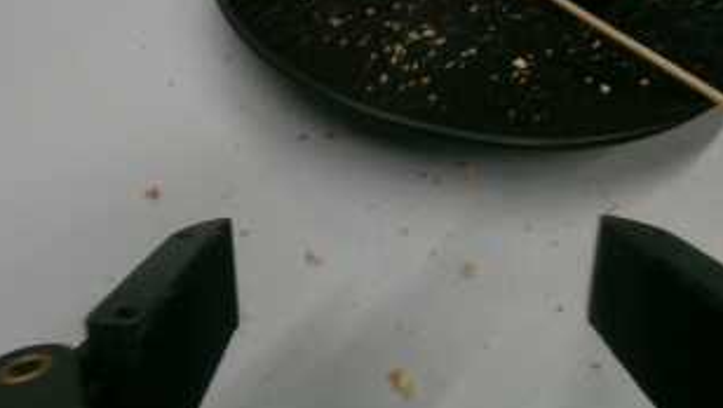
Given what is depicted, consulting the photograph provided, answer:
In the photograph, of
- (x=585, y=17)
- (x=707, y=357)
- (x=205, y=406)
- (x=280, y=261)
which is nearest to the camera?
(x=707, y=357)

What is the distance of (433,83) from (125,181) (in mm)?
102

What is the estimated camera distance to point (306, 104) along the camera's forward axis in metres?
0.18

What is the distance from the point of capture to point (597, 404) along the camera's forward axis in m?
0.12

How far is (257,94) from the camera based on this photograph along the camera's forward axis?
0.18 meters

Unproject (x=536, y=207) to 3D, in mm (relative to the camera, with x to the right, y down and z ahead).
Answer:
(54, 1, 158)

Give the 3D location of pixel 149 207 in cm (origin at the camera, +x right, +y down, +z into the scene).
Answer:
(-6.4, 0.1, 15.3)

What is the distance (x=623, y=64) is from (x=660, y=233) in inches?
4.38

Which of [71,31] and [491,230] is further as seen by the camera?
[71,31]

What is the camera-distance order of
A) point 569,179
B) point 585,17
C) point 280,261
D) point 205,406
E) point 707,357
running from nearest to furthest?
point 707,357 < point 205,406 < point 280,261 < point 569,179 < point 585,17

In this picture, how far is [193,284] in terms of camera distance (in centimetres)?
7.8

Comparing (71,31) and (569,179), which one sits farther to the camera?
(71,31)

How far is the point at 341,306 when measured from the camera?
5.42 inches

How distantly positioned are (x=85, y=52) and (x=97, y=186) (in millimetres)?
64

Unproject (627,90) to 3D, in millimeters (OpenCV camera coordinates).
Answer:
(86, -37, 165)

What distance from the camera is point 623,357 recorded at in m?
0.09

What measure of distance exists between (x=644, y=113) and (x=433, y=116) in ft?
0.21

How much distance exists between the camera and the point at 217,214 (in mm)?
152

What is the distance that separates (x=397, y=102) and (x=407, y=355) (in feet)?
0.24

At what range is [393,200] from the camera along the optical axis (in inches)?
6.20

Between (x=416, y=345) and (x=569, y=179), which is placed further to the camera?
(x=569, y=179)

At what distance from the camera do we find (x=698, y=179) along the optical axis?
0.17 metres

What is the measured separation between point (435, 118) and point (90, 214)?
0.347ft
